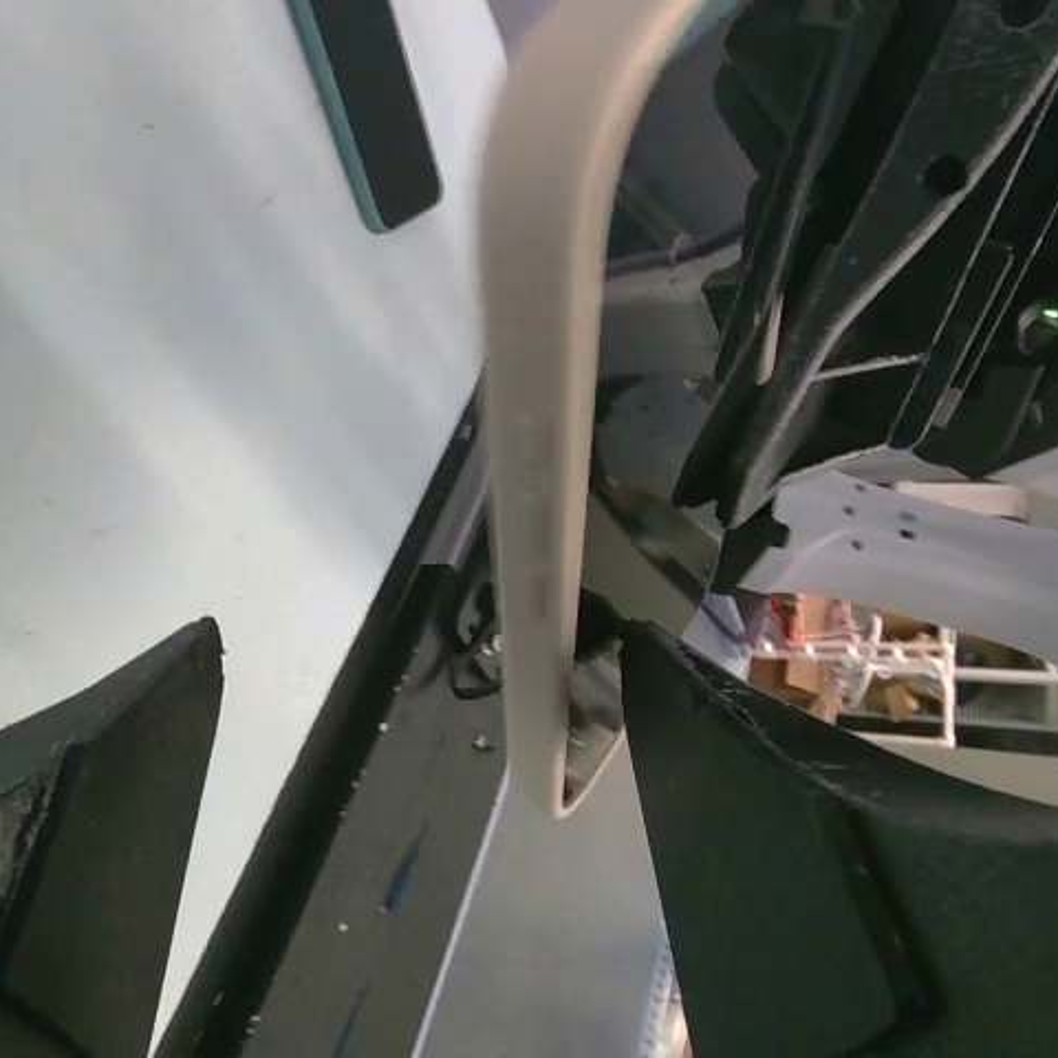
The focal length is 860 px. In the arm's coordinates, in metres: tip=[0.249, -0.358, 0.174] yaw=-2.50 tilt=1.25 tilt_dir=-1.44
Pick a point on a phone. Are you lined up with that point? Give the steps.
Phone: pixel (353, 45)
Spot straight below the gripper: (416, 638)
Offset right in the picture ≈ 0.168 m (measured in the arm's xy plane; from this camera angle, the point appears left of the landing spot)
Offset up in the picture ≈ 0.270 m
Picture right, in the arm's axes = (cos(yaw), sin(yaw)) = (cos(-2.50), sin(-2.50)) = (-0.801, -0.598)
Picture up, in the arm's axes = (-sin(yaw), cos(yaw)) = (0.598, -0.801)
Move = offset right × picture right + offset up × picture up = 0.168 × (-0.801, -0.598) + 0.270 × (0.598, -0.801) = (0.027, -0.317) m
Target = tip + move = (0.249, -0.358) + (0.027, -0.317) = (0.276, -0.675) m
Distance to move = √(0.027² + (-0.317)²) = 0.318 m
Lined up (within 0.02 m)? 0.318 ≥ 0.02, so no
